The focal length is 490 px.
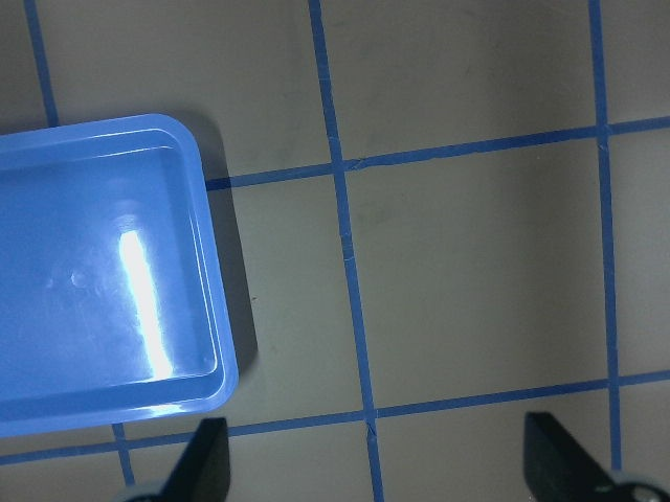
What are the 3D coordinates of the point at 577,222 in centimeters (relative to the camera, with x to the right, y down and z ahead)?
(22.0, -2.6, 44.6)

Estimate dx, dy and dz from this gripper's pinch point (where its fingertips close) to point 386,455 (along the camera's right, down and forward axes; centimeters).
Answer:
(3.7, 14.5, 32.2)

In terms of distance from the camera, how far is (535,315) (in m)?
0.460

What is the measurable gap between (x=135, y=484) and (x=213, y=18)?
0.451m

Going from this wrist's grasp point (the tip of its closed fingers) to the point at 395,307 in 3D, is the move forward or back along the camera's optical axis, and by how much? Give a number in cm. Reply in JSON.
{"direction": "forward", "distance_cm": 29.8}

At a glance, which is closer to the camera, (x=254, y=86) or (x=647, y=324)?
(x=254, y=86)

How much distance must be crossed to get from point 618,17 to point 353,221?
0.289 metres

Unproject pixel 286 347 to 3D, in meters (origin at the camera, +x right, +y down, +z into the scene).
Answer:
(-0.049, 0.092, 0.464)

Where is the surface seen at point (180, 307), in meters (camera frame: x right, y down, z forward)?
(-0.147, 0.053, 0.457)

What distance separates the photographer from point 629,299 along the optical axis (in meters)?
0.457

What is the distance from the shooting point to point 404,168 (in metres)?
0.438

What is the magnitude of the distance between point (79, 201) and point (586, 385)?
508 millimetres

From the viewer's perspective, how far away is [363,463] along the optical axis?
1.587ft

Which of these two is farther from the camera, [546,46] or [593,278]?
[593,278]

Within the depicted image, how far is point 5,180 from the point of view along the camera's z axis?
1.440 ft

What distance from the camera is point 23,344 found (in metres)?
0.462

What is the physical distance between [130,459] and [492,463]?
0.360 meters

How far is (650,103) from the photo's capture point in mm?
429

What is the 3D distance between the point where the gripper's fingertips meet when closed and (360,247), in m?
0.296

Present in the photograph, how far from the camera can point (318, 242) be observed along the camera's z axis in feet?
1.472

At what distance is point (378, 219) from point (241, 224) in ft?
0.412

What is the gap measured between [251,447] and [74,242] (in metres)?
0.258

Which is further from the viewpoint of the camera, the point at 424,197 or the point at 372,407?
the point at 372,407

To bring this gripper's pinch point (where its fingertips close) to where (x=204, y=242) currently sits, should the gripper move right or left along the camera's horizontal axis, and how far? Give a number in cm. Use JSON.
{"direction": "left", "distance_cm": 12.6}

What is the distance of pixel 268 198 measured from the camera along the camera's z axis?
442 mm
